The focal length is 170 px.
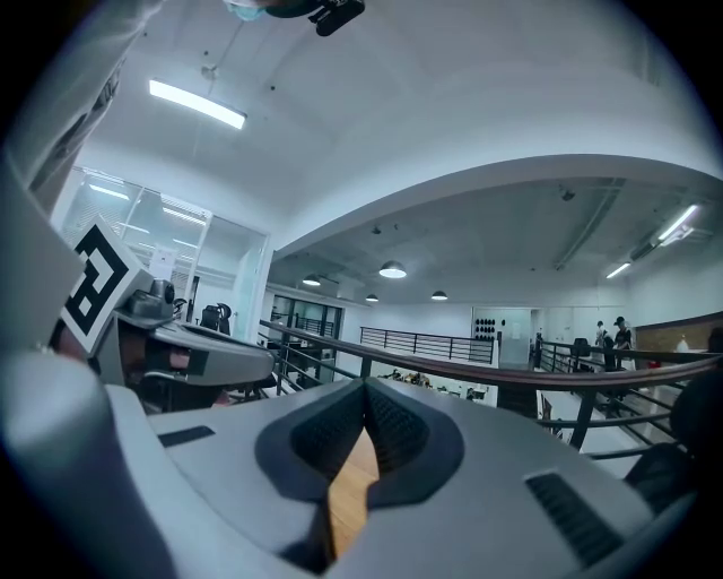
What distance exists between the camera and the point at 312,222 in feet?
6.366

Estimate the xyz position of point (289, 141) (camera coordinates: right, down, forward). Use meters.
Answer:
(-1.119, -2.246, 1.931)

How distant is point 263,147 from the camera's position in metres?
1.986

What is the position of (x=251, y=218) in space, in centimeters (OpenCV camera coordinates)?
(-176.2, -115.5, 224.9)

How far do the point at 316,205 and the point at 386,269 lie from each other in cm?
161.3

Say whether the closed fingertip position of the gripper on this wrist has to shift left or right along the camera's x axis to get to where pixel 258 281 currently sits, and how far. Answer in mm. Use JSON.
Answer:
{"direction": "left", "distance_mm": 1608}

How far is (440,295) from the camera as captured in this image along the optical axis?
5.251 metres

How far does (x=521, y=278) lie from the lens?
4.363m

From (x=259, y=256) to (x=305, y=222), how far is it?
1.037 metres

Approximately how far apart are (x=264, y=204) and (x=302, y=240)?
3.738 feet

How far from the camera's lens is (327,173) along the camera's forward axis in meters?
2.052

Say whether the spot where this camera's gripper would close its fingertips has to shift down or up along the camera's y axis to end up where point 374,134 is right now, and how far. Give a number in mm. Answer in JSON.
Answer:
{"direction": "up", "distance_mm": 1873}

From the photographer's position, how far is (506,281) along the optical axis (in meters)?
4.688

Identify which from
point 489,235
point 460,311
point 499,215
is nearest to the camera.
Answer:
point 499,215

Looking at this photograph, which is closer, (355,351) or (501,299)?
(355,351)

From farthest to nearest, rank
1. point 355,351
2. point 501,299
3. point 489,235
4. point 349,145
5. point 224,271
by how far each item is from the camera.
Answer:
point 501,299 > point 224,271 > point 489,235 > point 349,145 > point 355,351

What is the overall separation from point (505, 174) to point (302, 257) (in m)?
5.708

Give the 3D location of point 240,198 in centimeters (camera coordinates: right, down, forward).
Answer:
(-192.2, -145.9, 209.2)

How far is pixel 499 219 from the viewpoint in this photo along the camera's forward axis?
277.9 centimetres

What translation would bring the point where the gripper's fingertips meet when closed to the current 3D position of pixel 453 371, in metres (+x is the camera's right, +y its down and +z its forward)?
(0.447, 0.336, 0.654)

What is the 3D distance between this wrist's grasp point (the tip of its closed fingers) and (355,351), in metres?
1.147

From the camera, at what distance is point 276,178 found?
2.453 m

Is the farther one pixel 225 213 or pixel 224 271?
pixel 224 271

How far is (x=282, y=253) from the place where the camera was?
2695 millimetres

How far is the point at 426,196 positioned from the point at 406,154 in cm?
45.8

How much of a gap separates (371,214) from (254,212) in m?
2.051
